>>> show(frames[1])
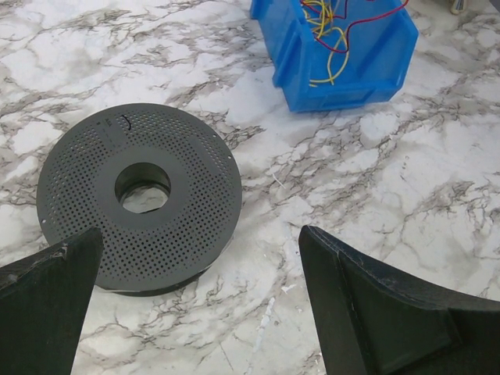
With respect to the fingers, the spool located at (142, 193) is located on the left.
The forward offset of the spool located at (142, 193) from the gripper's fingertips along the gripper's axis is 17.6 cm.
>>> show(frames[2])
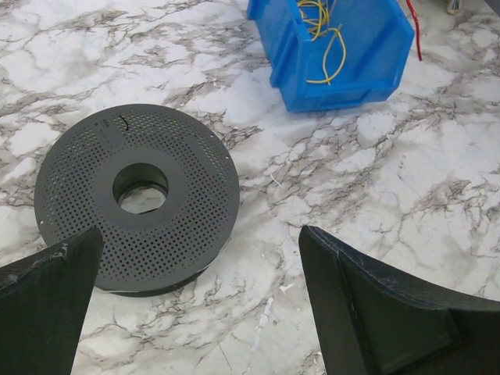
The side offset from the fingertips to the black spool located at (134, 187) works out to 8.9 cm to the left.
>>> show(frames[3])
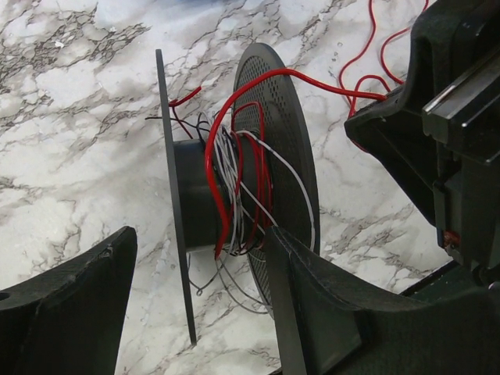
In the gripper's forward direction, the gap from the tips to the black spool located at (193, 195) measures 5.3 cm.
